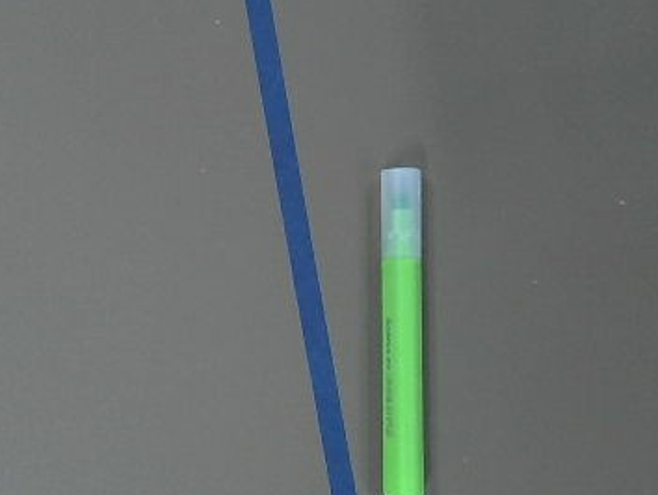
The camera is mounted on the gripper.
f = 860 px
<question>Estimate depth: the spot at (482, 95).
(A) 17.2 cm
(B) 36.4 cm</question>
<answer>(B) 36.4 cm</answer>
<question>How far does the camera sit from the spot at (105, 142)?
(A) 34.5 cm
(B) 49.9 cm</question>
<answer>(A) 34.5 cm</answer>
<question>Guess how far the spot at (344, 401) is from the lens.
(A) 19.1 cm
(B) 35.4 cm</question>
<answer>(B) 35.4 cm</answer>
